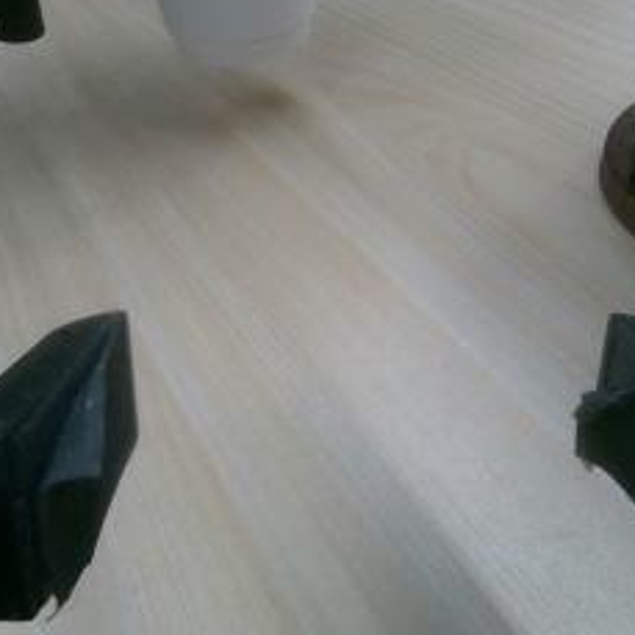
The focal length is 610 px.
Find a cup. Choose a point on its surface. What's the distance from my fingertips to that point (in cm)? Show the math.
Where the fingertips would meet: at (354, 337), depth ≈ 11.2 cm
Cup: at (234, 12), depth ≈ 23.4 cm
Ahead = object depth - fingertip depth = 23.4 - 11.2 = 12.2 cm
Right of the fingertips ≈ -3.7 cm
Down from the fingertips ≈ -11.9 cm
Total distance = √(ahead² + right² + down²) = √(12.2² + (-3.7)² + (-11.9)²) = 17.4 cm
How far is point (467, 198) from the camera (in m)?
0.23
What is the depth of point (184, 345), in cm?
20.0
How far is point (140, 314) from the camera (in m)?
0.21
